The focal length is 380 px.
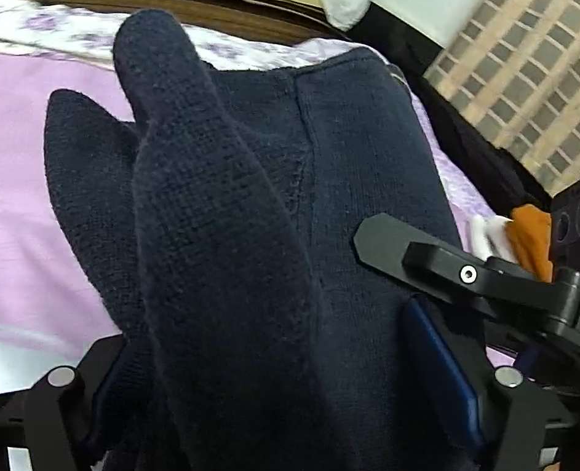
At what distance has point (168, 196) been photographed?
0.074 meters

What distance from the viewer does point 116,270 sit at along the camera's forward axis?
0.089 meters

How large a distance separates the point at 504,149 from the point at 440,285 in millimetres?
686

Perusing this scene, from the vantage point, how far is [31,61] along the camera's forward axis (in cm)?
25.9

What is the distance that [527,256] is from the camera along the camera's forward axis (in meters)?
0.365

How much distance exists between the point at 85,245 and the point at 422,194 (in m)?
0.109

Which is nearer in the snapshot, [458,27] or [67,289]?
[67,289]

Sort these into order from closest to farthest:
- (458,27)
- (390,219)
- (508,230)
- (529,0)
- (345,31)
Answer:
(390,219)
(508,230)
(529,0)
(458,27)
(345,31)

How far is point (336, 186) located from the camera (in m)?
0.123

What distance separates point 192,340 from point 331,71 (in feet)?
0.362

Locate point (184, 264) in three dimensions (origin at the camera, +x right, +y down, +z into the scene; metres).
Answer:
(-0.021, 0.006, 0.075)

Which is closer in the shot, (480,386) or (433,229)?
(480,386)

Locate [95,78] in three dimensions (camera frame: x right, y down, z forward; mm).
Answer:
(-178, -141, 290)

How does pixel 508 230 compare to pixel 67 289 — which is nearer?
pixel 67 289

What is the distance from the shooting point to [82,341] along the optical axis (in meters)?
0.166

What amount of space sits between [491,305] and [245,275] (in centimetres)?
7.4

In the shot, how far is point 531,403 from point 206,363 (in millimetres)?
72

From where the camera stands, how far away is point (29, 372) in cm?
13.6

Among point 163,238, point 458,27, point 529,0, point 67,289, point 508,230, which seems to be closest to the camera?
point 163,238

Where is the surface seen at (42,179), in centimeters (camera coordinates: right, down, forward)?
(-16.7, -3.4, 21.4)

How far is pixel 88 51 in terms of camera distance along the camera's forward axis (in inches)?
11.68

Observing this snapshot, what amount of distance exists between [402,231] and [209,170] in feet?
0.220

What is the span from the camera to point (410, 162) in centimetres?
12.8
